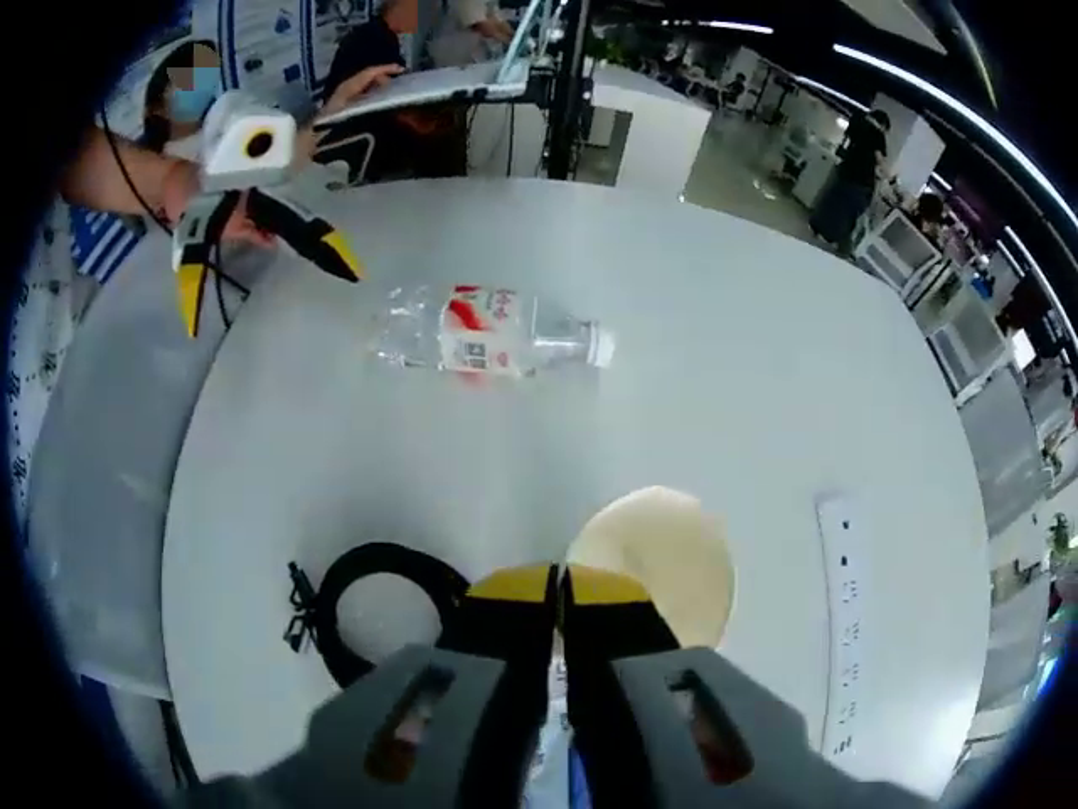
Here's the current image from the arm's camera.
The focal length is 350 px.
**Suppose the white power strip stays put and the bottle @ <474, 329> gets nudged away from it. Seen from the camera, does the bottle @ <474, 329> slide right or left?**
Left

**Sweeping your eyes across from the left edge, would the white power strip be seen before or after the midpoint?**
After

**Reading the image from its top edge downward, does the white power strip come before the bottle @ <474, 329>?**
No

